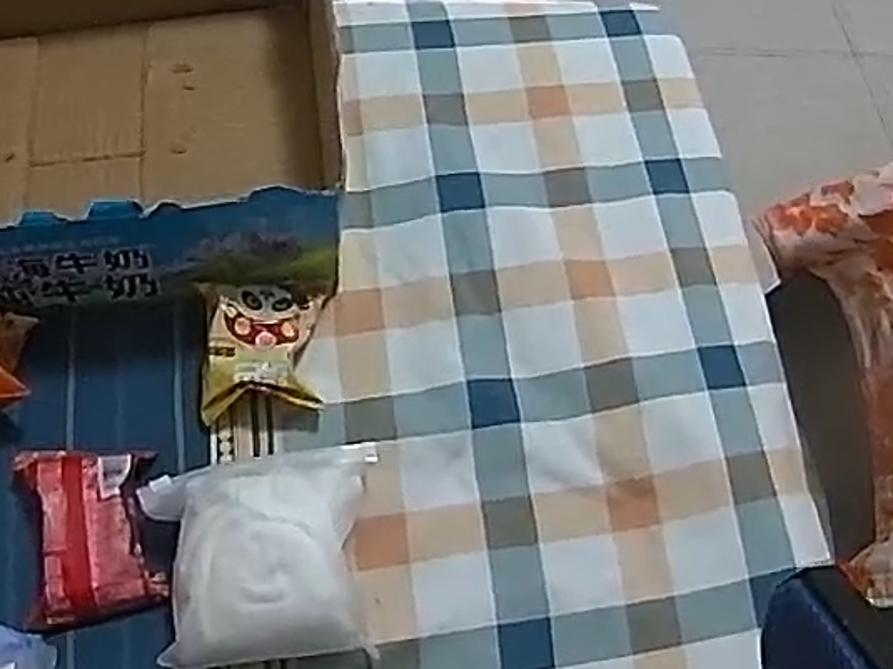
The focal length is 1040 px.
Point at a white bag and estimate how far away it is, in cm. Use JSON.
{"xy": [267, 556], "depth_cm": 49.6}
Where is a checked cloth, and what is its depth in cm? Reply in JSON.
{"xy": [543, 347], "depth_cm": 60.4}
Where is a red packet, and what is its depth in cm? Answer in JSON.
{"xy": [87, 534], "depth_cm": 52.7}
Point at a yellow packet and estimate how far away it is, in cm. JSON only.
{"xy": [259, 351], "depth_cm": 57.7}
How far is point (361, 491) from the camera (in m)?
0.538
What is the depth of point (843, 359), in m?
0.815
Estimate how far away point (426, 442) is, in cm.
57.9
